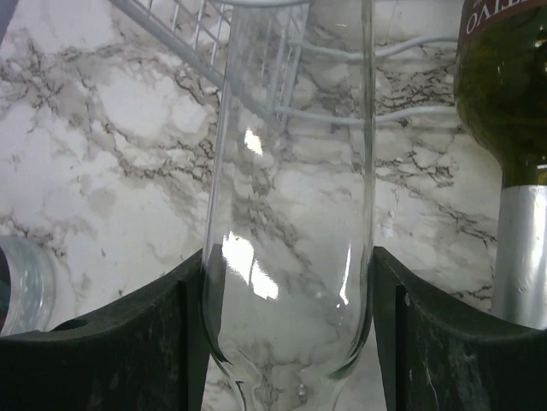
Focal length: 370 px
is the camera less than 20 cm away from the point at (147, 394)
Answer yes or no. Yes
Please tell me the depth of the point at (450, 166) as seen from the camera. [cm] 18.7
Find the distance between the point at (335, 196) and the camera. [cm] 13.0
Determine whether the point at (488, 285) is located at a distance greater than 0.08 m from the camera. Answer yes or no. Yes
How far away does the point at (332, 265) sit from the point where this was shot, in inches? 4.8
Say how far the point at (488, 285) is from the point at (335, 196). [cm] 10.0
